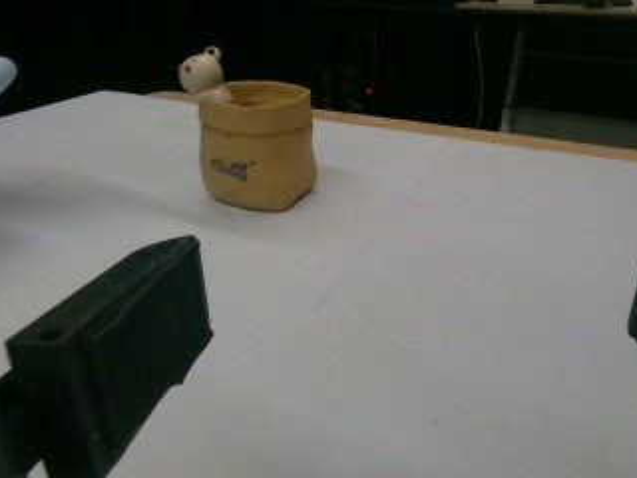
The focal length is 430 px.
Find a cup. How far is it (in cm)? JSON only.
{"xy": [255, 150], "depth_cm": 28.7}
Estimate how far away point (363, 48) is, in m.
2.003
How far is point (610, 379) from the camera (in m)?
0.188
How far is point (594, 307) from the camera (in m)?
0.229
